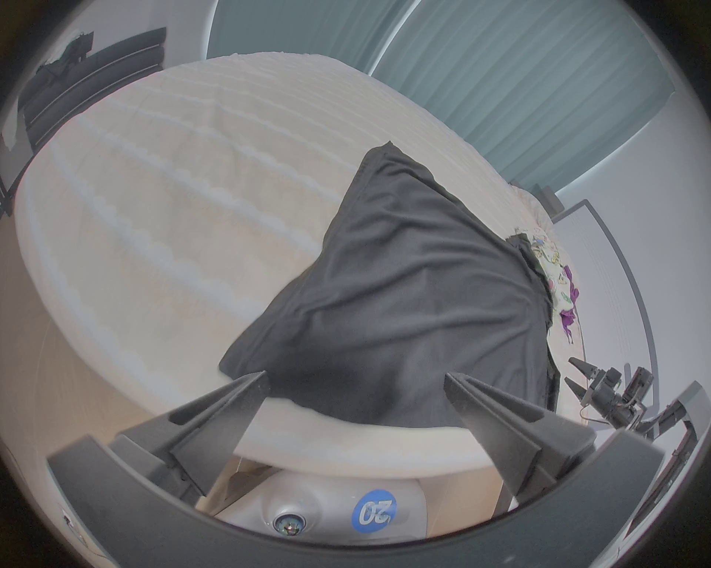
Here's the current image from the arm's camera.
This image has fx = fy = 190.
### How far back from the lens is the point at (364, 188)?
Looks like 22.5 cm.

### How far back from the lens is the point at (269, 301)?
Looks like 13.4 cm.

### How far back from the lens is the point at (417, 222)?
Looks like 24.0 cm.

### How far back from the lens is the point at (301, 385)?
Looks like 11.4 cm.

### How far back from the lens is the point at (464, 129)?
Looks like 105.9 cm.

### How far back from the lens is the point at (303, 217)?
Looks like 17.6 cm.

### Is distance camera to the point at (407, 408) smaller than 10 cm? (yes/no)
No.

